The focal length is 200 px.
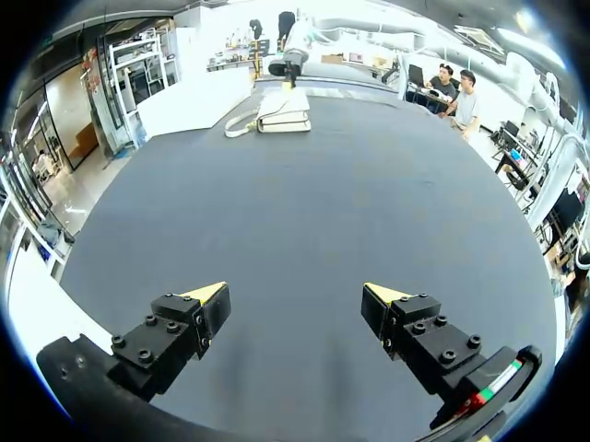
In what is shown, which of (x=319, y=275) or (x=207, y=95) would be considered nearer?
(x=319, y=275)

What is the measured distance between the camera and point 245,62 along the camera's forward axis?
11.090ft

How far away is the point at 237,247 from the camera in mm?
259

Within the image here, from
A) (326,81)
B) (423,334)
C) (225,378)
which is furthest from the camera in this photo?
(326,81)

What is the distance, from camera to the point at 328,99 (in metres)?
0.717

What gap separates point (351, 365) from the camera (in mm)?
161

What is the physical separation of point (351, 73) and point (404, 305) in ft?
7.191

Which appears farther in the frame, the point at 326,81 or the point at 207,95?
the point at 326,81

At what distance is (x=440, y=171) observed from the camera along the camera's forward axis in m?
0.392

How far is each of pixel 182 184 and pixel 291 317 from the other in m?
0.329

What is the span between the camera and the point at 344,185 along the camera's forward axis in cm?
34.2

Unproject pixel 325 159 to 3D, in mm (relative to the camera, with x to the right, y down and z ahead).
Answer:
(66, -127, 397)

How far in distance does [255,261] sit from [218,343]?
0.383 feet

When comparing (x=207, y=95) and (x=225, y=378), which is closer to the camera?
(x=225, y=378)

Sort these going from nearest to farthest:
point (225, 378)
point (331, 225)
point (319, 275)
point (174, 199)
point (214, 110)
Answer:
1. point (225, 378)
2. point (319, 275)
3. point (331, 225)
4. point (174, 199)
5. point (214, 110)

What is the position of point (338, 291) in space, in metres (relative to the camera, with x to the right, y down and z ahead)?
(0.053, 0.086, 0.219)

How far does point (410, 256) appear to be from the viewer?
0.246 m

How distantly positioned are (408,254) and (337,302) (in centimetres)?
13.1

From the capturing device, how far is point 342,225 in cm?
28.4

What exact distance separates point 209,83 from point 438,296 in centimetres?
72.1

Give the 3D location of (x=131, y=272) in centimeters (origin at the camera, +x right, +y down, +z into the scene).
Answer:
(-25.9, 8.3, 22.1)

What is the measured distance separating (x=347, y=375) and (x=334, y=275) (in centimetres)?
12.5

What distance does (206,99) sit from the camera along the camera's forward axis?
0.454 m
